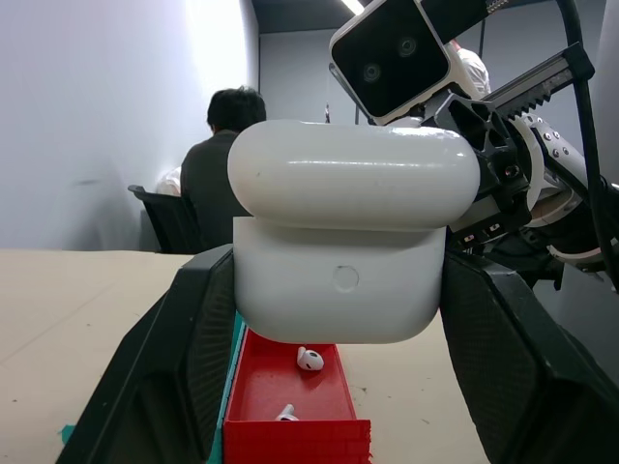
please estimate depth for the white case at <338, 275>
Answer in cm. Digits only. 8.8
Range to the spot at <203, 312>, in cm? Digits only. 7.0
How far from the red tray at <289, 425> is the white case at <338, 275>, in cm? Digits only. 13.0
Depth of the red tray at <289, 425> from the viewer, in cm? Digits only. 18.5
